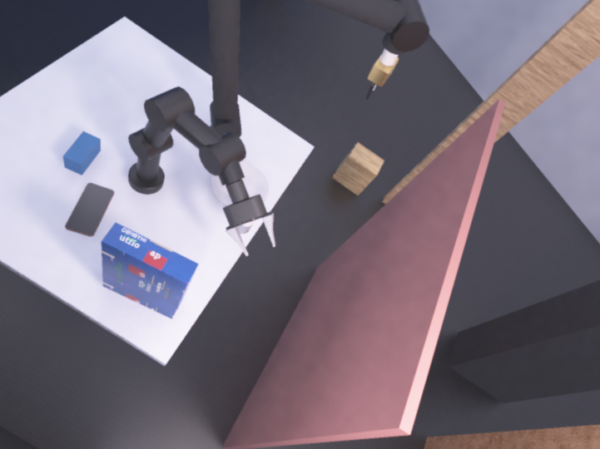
**Question:** Checking: how far is the block seen at (81, 153) from point (92, 153) in mm? Leave out the unit.
**Answer:** 36

**Question:** Tell me the distance from the camera to the block seen at (81, 153). Give it in mm. Leave out the unit.
**Answer:** 1183

**Question:** What's the distance between point (226, 23) and point (113, 108) in mm? Leave out the unit.
**Answer:** 565

**Question:** Which is farther out, the phone seen at (90, 209) or the box seen at (145, 270)?
**Answer:** phone

